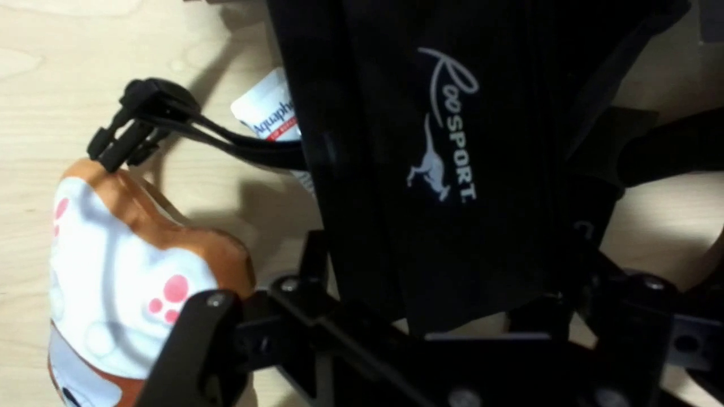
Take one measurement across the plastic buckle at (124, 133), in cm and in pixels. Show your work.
Actual span ≈ 4.7 cm
Endpoints: (95, 160), (178, 85)
Span in the image = √((178 - 95)² + (160 - 85)²) = 112 px
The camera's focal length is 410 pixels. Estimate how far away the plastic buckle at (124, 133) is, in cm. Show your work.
Depth = focal length × actual span / span in the image = 410 × 4.7 / 112 = 17.2 cm
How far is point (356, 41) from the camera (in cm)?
13.0
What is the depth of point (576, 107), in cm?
16.3
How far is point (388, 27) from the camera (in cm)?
13.0
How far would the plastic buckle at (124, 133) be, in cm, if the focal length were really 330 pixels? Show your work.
Depth = focal length × actual span / span in the image = 330 × 4.7 / 112 = 13.8 cm
